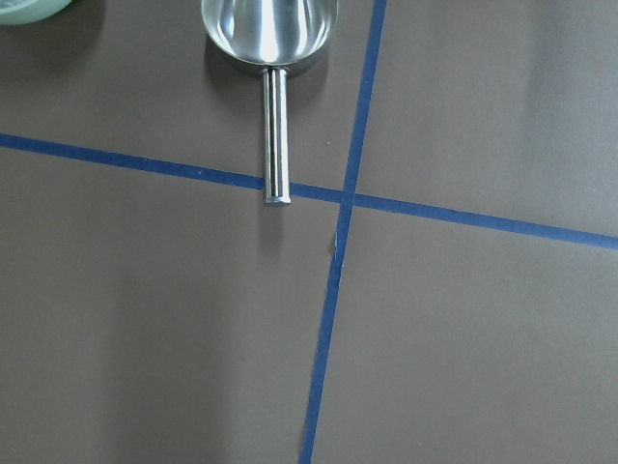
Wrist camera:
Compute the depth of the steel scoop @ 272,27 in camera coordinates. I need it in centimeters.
33
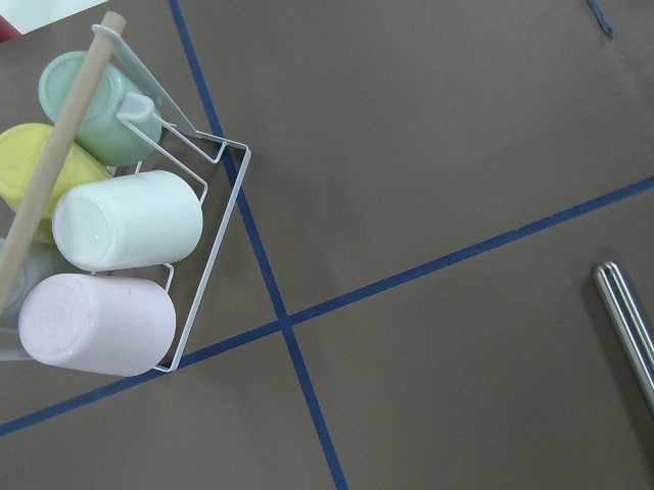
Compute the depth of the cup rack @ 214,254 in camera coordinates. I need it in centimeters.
46
